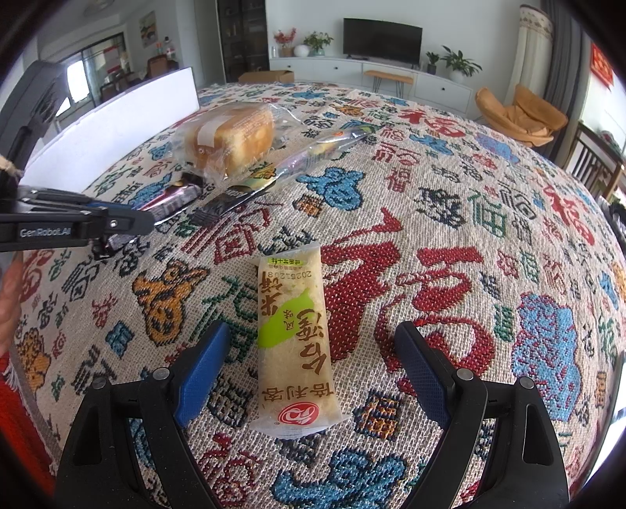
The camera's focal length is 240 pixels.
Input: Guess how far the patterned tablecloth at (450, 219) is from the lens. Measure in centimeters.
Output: 17 cm
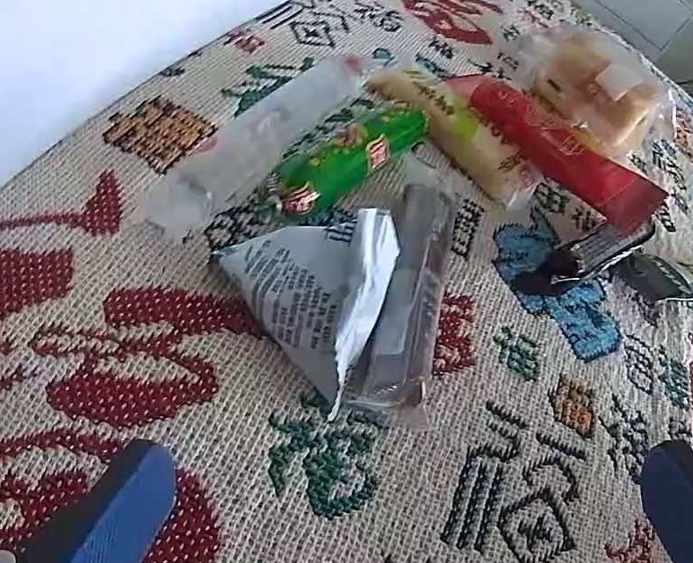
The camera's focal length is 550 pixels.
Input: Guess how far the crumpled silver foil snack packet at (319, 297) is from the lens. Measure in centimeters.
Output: 15 cm
